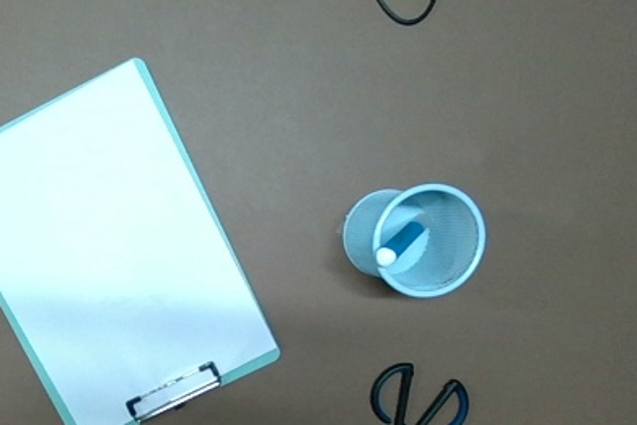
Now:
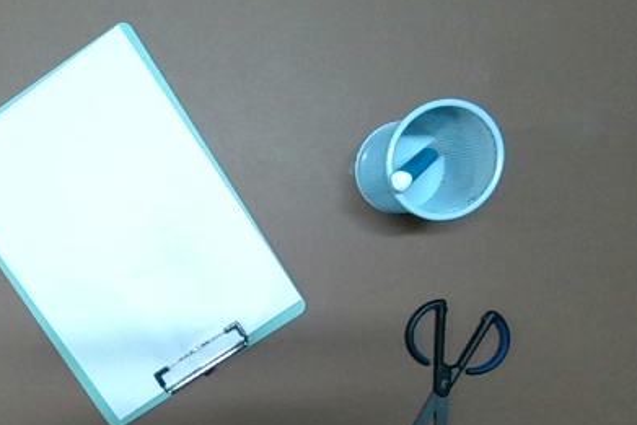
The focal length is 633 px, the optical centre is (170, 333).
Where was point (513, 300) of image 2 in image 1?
[477, 371]
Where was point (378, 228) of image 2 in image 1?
[359, 289]
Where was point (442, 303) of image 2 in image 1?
[409, 367]
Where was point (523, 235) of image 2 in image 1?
[494, 311]
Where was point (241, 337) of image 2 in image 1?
[215, 377]
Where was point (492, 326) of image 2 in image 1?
[453, 394]
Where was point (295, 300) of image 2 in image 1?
[271, 348]
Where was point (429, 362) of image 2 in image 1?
[390, 421]
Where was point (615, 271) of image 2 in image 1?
[573, 355]
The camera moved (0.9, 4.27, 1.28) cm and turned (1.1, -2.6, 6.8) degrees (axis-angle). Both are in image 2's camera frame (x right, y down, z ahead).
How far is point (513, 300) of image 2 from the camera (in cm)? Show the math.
Match in image 1: (477, 371)
Lens distortion: small
Without the rotation = (477, 371) rotated by (-1.1, 2.6, -6.8) degrees = (517, 345)
Disparity in y = 345 − 300 = 45 px
Pixels from centre = 345 − 333 = 12 px
Depth = (focal length × move down − pixels from centre × move ahead) ÷ disparity = (633 × 4.27 − 12 × 1.28) ÷ 45 = (2702.91 − 15.36) ÷ 45 = 2687.55 ÷ 45 = 59.7 cm
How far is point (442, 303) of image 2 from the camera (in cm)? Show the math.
Match in image 1: (409, 367)
Lens distortion: small
Without the rotation = (409, 367) rotated by (-1.1, 2.6, -6.8) degrees = (446, 349)
Disparity in y = 349 − 303 = 46 px
Pixels from centre = 349 − 333 = 16 px
Depth = (focal length × move down − pixels from centre × move ahead) ÷ disparity = (633 × 4.27 − 16 × 1.28) ÷ 46 = (2702.91 − 20.48) ÷ 46 = 2682.43 ÷ 46 = 58.3 cm
